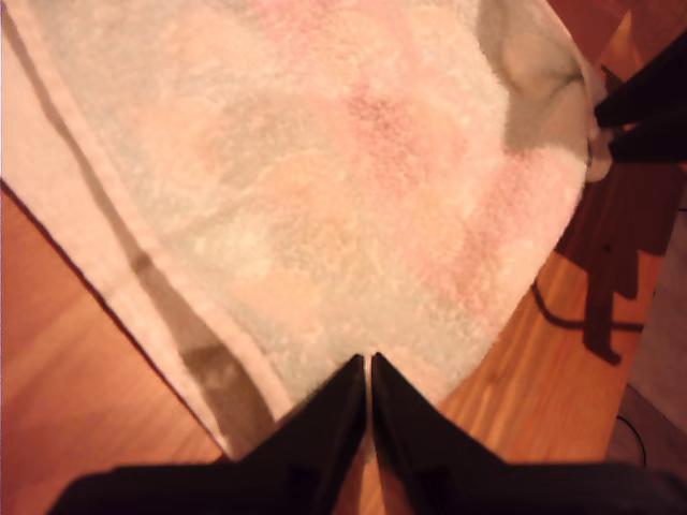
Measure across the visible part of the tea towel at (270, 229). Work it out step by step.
True size ≈ 16.8 cm
Endpoints: (46, 229), (564, 229)
Size in the image = 564 - 46 = 518 px
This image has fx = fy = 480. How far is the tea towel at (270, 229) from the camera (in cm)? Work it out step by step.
Depth = focal length * true size / size in the image = 480 * 16.8 / 518 = 15.6 cm
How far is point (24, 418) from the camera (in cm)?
11.7
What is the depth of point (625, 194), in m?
0.258
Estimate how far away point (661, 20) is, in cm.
35.5
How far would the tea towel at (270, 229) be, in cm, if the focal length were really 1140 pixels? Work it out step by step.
Depth = focal length * true size / size in the image = 1140 * 16.8 / 518 = 37.0 cm
